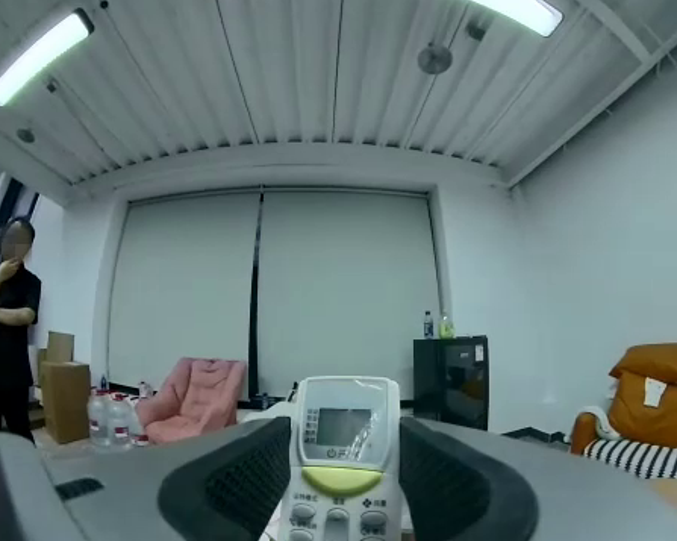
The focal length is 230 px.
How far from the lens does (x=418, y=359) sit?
1.533m

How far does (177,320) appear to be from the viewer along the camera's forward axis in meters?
1.905

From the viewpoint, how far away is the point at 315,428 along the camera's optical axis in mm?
88

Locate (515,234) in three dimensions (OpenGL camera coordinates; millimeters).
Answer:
(1915, 453, -2152)

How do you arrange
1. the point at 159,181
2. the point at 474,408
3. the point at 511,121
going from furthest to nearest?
1. the point at 159,181
2. the point at 511,121
3. the point at 474,408

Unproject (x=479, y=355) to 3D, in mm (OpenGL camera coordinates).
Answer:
(927, -531, -1290)

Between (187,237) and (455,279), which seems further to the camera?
(187,237)

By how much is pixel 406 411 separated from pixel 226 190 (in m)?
2.851

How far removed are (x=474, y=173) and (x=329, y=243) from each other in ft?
5.868

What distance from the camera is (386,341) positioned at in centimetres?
194.4

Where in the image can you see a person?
[6,346]

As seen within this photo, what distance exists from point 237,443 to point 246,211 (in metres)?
2.488

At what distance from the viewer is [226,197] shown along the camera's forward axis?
7.594 feet

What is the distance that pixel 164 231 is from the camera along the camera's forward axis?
216.7 cm

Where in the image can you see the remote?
(335,522)

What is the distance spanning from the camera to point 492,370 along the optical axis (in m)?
1.717

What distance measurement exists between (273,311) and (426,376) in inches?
54.56

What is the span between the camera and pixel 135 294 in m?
1.943

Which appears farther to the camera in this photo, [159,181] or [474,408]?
[159,181]
